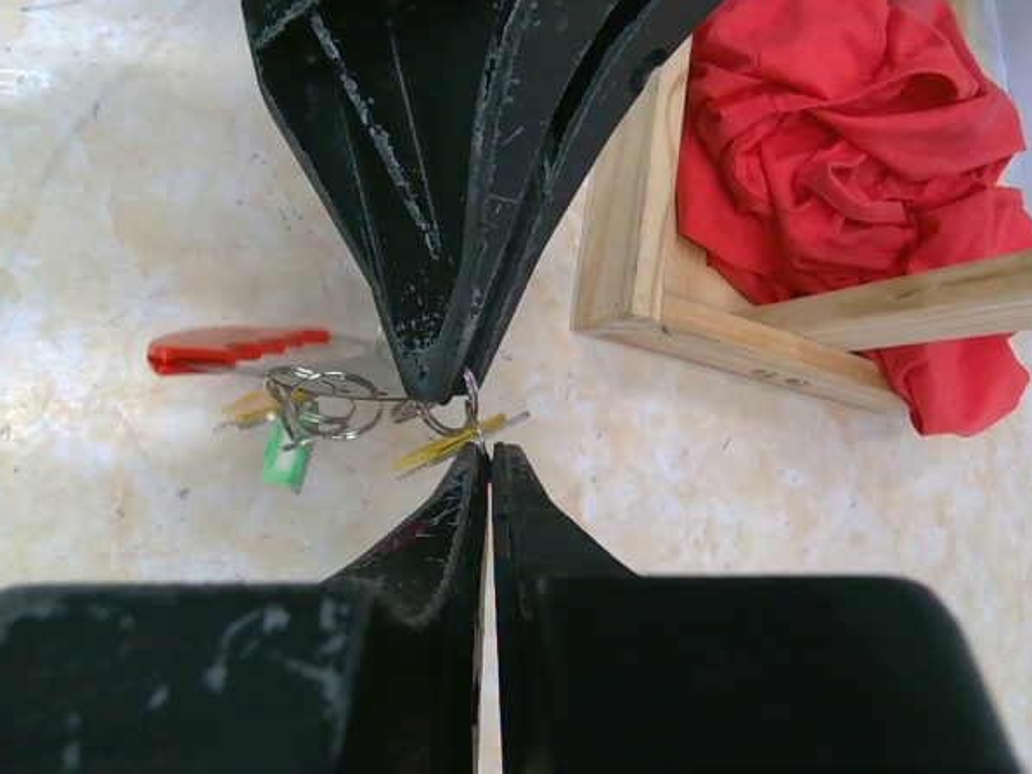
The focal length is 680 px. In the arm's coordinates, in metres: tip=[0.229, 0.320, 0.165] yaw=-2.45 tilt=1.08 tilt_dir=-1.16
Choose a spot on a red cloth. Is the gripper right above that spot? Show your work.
Red cloth: at (849, 137)
Spot straight below the gripper: (329, 454)
Error right in the image: about 0.227 m
Error up in the image: about 0.158 m
Image right, in the arm's axes = (cos(yaw), sin(yaw)) = (cos(-2.45), sin(-2.45)) = (-0.770, -0.638)
Image up, in the arm's axes = (-sin(yaw), cos(yaw)) = (0.638, -0.770)
Move = error right * image right + error up * image up = 0.227 * (-0.770, -0.638) + 0.158 * (0.638, -0.770) = (-0.074, -0.266) m
Goal = tip + move = (0.229, 0.320) + (-0.074, -0.266) = (0.155, 0.054) m
Length of the move = sqrt((-0.074)^2 + (-0.266)^2) = 0.276 m
Lined up (within 0.02 m)? 0.276 >= 0.02, so no
